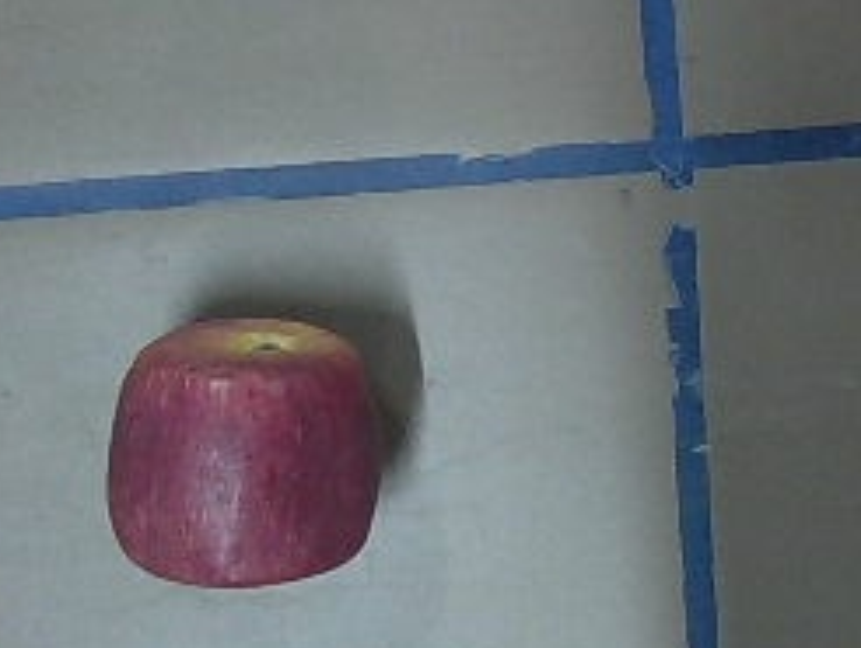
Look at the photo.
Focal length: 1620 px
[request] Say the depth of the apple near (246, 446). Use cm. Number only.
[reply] 43.9
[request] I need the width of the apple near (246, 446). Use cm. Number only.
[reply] 7.5
